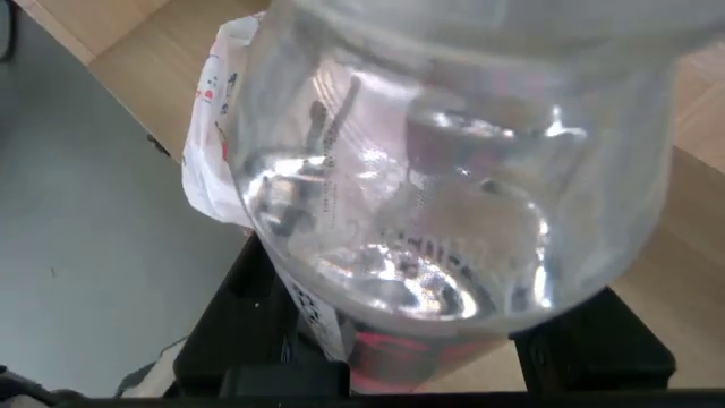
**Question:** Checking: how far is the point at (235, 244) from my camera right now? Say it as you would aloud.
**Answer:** one thousand one hundred eighty-four millimetres

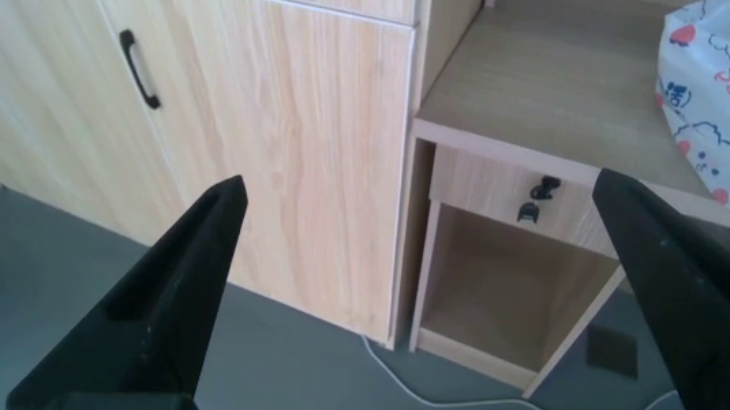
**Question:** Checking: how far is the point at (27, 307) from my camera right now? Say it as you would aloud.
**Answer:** one thousand seventy-six millimetres

